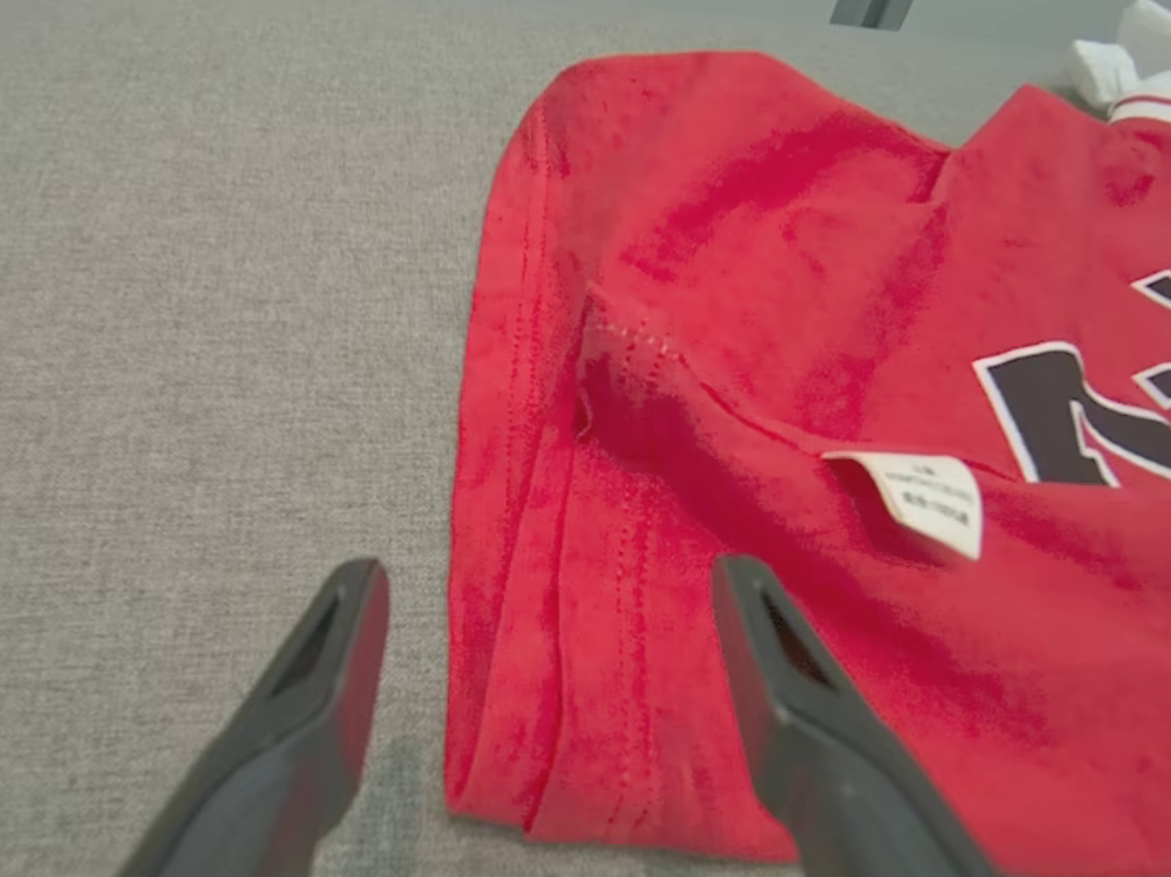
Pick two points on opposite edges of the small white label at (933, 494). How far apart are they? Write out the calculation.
Real size ≈ 2.9 cm
Endpoints: (846, 449), (982, 519)
Size in the image = √((982 − 846)² + (519 − 449)²) = 153 px
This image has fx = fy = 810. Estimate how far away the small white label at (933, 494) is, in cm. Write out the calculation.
Distance = focal length × real size ÷ size in the image = 810 × 2.9 ÷ 153 = 15.4 cm
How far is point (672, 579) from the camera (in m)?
0.156
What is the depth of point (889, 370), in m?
0.201
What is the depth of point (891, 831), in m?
0.067
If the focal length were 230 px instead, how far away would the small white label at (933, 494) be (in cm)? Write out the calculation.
Distance = focal length × real size ÷ size in the image = 230 × 2.9 ÷ 153 = 4.4 cm
